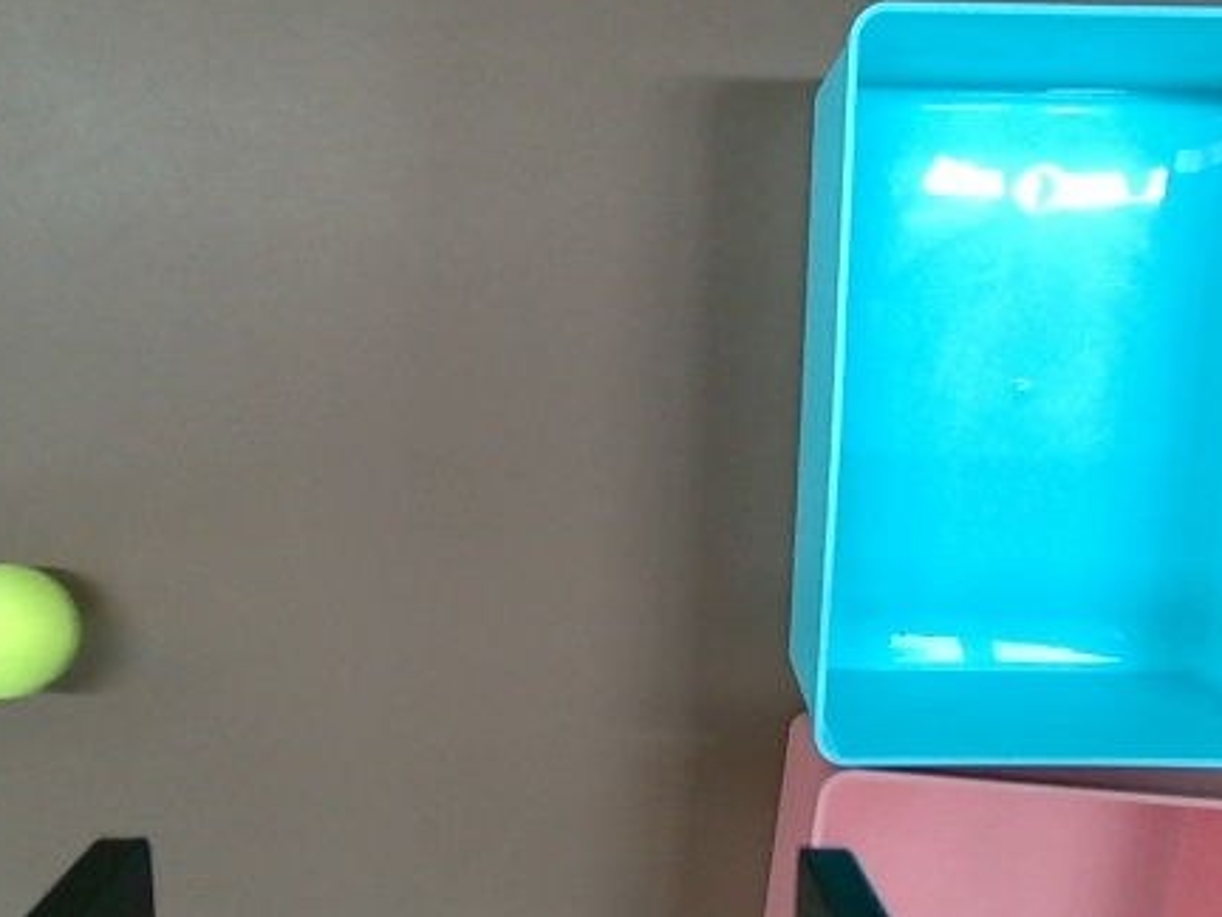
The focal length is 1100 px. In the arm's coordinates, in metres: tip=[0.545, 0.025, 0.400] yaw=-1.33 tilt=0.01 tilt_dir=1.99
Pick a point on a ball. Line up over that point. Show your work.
Ball: pixel (4, 626)
Spot straight below the gripper: (536, 505)
Offset right in the image ≈ -0.233 m
Offset up in the image ≈ -0.045 m
Image right, in the arm's axes = (cos(yaw), sin(yaw)) = (cos(-1.33), sin(-1.33)) = (0.238, -0.971)
Image up, in the arm's axes = (-sin(yaw), cos(yaw)) = (0.971, 0.238)
Move = offset right * image right + offset up * image up = -0.233 * (0.238, -0.971) + (-0.045) * (0.971, 0.238) = (-0.099, 0.216) m
Target = tip + move = (0.545, 0.025) + (-0.099, 0.216) = (0.446, 0.241) m
Distance to move = sqrt((-0.099)^2 + 0.216^2) = 0.238 m
Lined up to begin with (within 0.02 m)? 0.238 >= 0.02, so no
